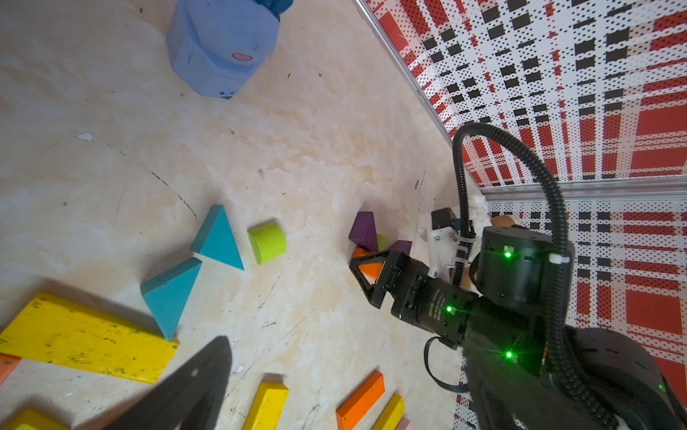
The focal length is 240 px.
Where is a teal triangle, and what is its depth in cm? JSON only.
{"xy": [165, 291], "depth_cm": 17.7}
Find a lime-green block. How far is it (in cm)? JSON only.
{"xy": [268, 239], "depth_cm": 24.6}
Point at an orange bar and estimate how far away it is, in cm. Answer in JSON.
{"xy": [359, 404], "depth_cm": 34.7}
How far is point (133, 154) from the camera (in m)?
0.186
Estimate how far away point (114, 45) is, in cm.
17.7
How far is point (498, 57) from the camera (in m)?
0.430
